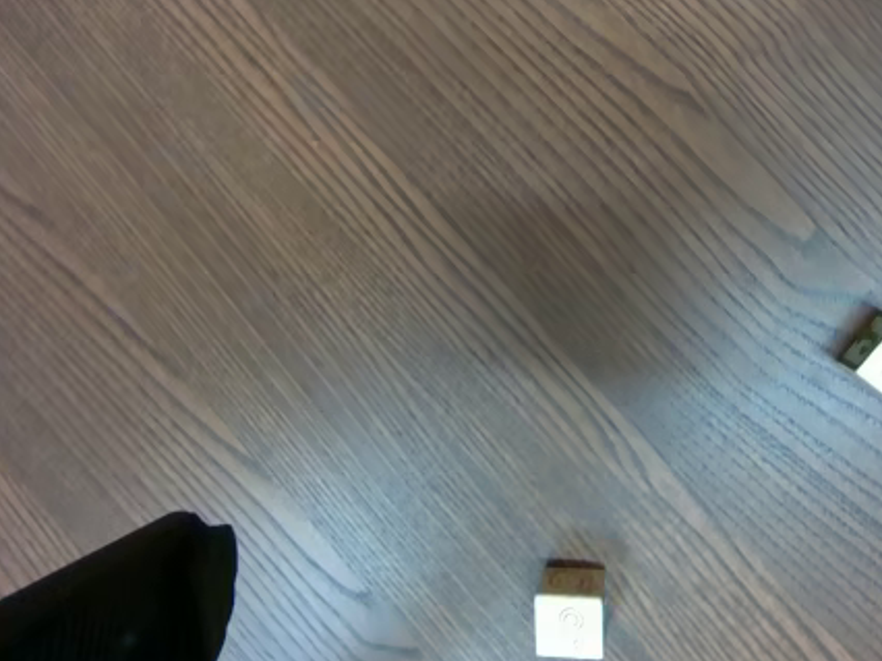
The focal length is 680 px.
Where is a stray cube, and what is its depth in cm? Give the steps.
Location: (568, 601)
Edge pixels: (535, 612), (603, 612)
Apparent size = 603 − 535 = 68 px
Physical size ≈ 3.1 cm
Depth = focal length × physical size ÷ apparent size = 680 × 3.1 ÷ 68 = 31.0 cm
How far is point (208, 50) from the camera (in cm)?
33.3
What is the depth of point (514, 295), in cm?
32.1
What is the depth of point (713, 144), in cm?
30.1
